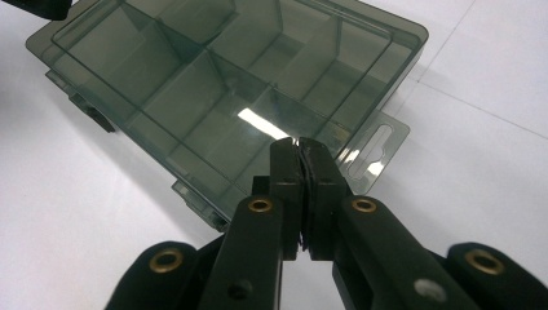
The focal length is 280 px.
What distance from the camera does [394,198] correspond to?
0.155 metres

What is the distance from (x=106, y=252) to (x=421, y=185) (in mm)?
187

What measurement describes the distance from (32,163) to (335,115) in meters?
0.213

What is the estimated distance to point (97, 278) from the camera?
0.528 feet

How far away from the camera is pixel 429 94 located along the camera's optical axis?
17.6cm

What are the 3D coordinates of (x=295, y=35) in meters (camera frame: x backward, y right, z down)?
(-0.207, 0.016, -0.088)

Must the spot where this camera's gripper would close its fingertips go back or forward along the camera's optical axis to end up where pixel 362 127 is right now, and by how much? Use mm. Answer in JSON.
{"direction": "forward", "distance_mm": 19}

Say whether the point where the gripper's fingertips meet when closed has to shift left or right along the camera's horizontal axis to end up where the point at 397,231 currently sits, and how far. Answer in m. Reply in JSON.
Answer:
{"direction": "right", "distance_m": 0.019}

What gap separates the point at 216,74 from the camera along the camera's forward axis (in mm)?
177

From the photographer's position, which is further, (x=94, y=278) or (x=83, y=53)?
(x=83, y=53)

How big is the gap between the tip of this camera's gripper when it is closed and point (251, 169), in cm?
6.3

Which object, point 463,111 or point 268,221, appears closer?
point 268,221

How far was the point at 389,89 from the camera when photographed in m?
0.134

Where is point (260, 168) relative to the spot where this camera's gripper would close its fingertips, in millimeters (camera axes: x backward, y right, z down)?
(-59, -17, 2)

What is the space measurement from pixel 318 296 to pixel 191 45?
0.160 metres

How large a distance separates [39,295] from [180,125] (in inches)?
4.99

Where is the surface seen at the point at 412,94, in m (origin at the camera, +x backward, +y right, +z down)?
(-0.178, 0.089, -0.038)

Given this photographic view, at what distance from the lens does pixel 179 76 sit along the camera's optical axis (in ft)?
0.513

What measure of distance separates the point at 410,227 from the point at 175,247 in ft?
0.426

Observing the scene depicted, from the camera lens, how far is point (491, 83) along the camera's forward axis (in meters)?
0.173

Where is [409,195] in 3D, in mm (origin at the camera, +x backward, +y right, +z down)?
(-155, 75, 23)

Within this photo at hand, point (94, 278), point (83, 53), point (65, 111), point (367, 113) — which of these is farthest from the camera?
point (65, 111)

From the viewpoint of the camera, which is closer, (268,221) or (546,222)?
(268,221)

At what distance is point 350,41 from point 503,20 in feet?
0.366

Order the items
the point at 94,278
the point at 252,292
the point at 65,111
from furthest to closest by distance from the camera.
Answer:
the point at 65,111 → the point at 94,278 → the point at 252,292

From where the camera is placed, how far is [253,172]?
0.170m

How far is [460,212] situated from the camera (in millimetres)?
148
